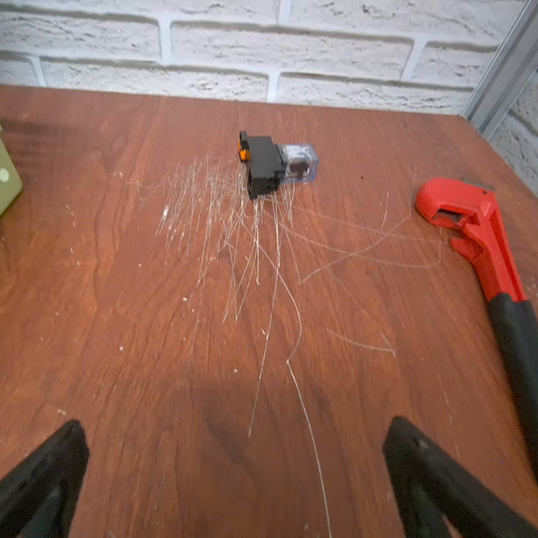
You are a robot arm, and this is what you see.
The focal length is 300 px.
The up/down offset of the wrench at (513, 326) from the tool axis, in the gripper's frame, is 1 inch down.
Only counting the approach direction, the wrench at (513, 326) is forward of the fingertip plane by 3 inches.
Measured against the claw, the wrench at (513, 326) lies right.
